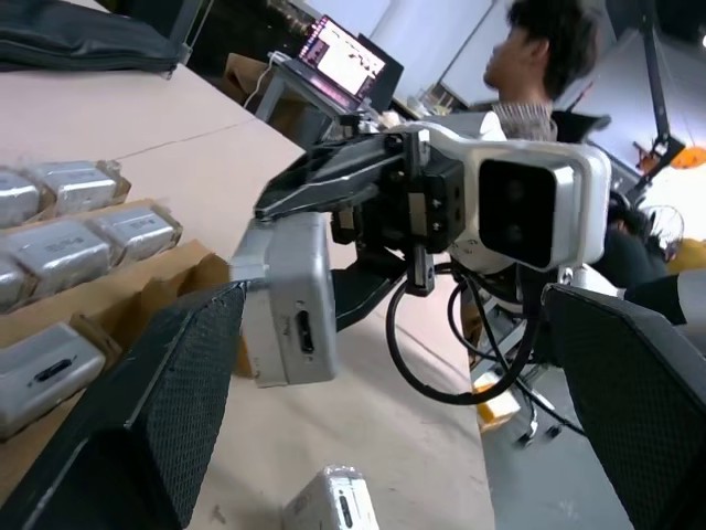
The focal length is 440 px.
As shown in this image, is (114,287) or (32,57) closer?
(114,287)

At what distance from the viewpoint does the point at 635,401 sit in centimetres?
7.0

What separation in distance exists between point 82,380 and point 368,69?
4.972 ft

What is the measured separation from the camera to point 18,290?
17.4cm

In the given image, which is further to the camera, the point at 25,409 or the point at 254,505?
the point at 254,505

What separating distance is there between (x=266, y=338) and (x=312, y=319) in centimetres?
1.4

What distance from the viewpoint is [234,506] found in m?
0.198

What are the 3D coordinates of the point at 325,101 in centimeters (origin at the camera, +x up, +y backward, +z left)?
(48.2, -123.6, 7.9)

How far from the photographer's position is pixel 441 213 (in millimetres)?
175

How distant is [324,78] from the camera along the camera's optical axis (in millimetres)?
1410

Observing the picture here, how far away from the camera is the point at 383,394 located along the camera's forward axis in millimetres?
327

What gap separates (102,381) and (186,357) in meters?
0.012

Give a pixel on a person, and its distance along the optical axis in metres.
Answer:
(530, 67), 0.967 metres

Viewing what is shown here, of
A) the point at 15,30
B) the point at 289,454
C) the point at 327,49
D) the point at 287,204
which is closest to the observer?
the point at 287,204

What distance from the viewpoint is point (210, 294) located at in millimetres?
87

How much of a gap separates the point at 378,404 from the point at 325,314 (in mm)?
219

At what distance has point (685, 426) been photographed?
61 millimetres

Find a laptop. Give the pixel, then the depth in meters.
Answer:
[343, 55], 1.437 meters

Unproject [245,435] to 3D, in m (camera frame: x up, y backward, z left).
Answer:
(-0.088, -0.230, 0.058)
